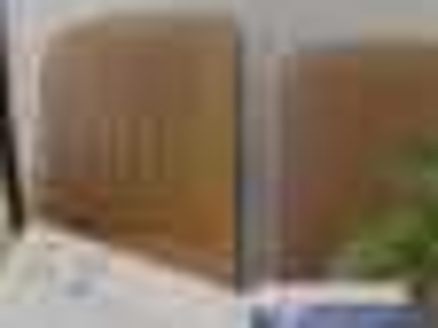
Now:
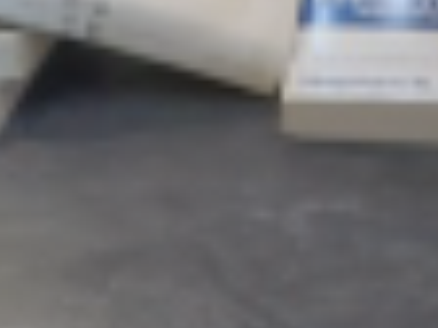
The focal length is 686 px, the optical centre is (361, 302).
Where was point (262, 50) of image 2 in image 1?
out of view
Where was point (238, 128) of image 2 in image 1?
out of view
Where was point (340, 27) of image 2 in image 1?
out of view
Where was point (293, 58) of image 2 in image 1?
out of view
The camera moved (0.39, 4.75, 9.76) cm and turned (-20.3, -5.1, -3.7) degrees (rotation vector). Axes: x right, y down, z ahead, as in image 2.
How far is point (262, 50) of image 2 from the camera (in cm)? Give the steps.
In image 1: out of view, so can't triangulate
Depth: about 38.0 cm
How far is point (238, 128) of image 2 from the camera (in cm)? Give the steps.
In image 1: out of view, so can't triangulate
Depth: about 38.7 cm
